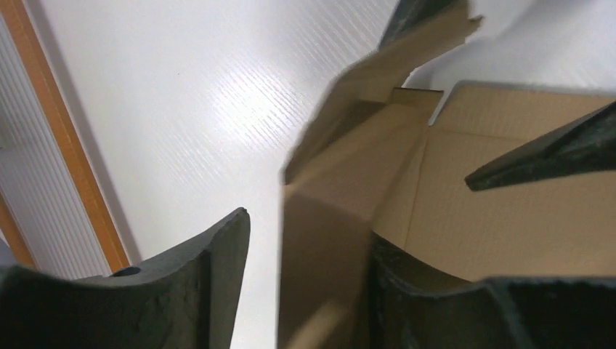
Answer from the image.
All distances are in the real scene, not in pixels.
Operator: Can you estimate how far the point at column 577, row 61 is from the point at column 125, row 207?
Robot: 37.5 cm
Operator: Need the camera-distance difference: the point at column 261, row 225 minus the point at column 577, row 61.
Robot: 10.4 cm
Operator: How far is it from the point at column 542, row 188 over to the point at column 81, row 224?
Robot: 41.2 cm
Operator: Estimate the real-world distance between the point at column 247, row 196 and the point at column 261, row 225.
Robot: 2.7 cm
Operator: depth of the point at column 542, row 188
Robot: 18.2 cm
Operator: How much distance separates the camera from the point at column 279, row 40?
Robot: 21.1 cm
Operator: Camera-to-point at column 125, row 207 range?
Robot: 32.0 cm
